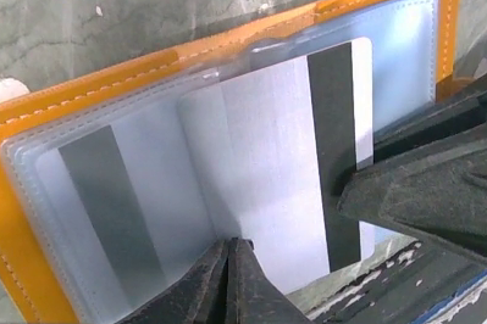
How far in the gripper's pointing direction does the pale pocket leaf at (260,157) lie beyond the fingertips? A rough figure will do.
12mm

